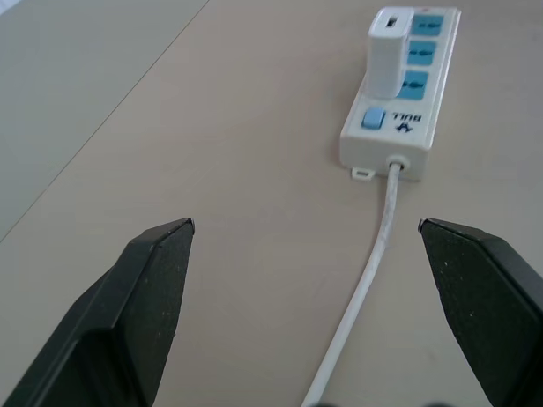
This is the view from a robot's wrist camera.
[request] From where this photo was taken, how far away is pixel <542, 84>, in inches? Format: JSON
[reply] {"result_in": 10.5}
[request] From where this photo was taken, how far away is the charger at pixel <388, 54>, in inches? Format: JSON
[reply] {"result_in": 8.4}
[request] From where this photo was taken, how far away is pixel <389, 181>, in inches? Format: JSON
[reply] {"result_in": 9.0}
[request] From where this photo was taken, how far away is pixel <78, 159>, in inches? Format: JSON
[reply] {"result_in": 12.7}
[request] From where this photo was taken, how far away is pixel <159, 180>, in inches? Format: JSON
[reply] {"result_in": 11.3}
